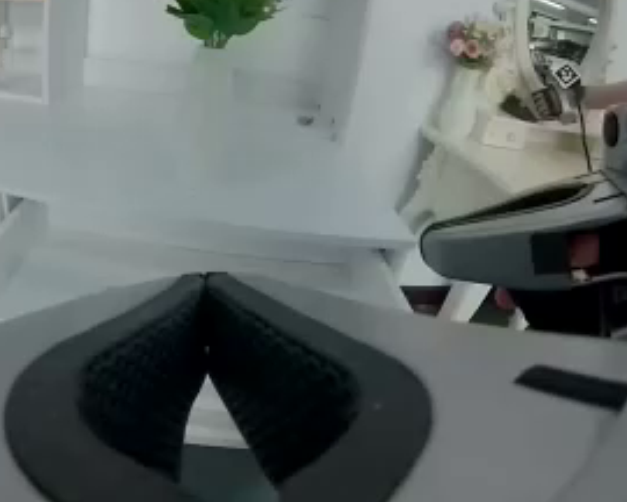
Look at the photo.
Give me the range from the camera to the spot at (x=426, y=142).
117.9 centimetres
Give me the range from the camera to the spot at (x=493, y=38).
86.7 centimetres
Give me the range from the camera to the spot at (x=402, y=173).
123.1 centimetres
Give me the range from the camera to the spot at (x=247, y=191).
53.7 centimetres
